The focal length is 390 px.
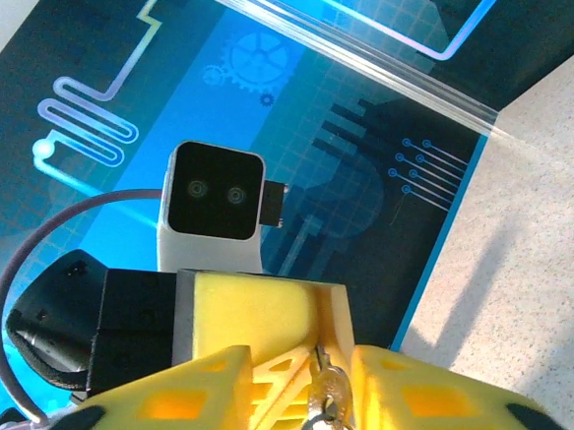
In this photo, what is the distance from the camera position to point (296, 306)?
0.095m

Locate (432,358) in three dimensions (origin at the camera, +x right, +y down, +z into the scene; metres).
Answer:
(0.200, 0.197, 0.518)

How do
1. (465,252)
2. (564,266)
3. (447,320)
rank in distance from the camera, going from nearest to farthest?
1. (564,266)
2. (447,320)
3. (465,252)

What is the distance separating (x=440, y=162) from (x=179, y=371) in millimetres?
800

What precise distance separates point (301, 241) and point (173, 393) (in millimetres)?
674

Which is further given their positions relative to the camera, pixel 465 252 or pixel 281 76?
pixel 281 76

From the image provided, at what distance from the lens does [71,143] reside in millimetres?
777

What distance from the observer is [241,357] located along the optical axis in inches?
3.27

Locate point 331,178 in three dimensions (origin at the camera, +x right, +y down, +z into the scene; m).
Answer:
(0.089, -0.073, 0.770)

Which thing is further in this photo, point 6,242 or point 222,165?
point 6,242

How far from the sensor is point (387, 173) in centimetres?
77.7

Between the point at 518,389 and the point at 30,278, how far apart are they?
79.0 cm

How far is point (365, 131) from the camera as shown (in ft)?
2.601

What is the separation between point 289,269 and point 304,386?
630mm

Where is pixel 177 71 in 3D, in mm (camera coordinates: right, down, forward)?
(-227, -299, 810)

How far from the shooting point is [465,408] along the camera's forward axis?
0.208 feet

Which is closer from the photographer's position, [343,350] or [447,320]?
[343,350]

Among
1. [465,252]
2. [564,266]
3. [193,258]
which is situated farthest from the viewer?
[465,252]

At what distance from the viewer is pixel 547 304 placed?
0.358 metres

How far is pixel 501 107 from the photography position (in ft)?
2.511

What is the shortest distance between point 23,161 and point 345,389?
2.862 ft

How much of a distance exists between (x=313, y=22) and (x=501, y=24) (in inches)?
14.27

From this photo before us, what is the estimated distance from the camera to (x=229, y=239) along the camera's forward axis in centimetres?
17.6
